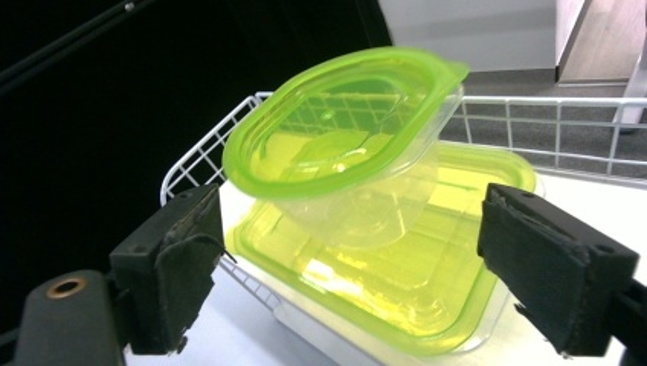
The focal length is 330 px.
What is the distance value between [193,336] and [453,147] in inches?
18.59

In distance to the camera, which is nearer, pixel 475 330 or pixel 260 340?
pixel 475 330

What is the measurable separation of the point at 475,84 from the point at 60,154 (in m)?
1.717

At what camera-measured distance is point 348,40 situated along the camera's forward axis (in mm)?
1389

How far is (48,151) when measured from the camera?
91.8 cm

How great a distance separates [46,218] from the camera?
0.957m

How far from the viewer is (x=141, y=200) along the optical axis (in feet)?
3.722

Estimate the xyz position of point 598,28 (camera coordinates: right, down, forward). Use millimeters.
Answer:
(1288, -724, 1531)

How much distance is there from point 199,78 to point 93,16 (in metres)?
0.341

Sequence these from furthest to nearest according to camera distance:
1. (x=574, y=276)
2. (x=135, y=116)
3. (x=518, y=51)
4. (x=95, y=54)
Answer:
1. (x=518, y=51)
2. (x=135, y=116)
3. (x=95, y=54)
4. (x=574, y=276)

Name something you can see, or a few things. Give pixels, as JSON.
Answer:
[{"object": "small oval tub", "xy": [347, 162]}, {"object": "larger rectangular box", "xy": [397, 281]}]

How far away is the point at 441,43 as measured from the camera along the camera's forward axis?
1667 mm

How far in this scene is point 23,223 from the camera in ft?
3.024

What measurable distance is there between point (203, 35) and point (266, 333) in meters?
1.054

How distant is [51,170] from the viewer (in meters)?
0.935

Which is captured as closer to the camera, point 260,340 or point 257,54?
point 260,340

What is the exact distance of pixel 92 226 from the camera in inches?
41.22

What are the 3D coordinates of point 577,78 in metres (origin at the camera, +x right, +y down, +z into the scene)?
(1.077, -0.444, 1.384)
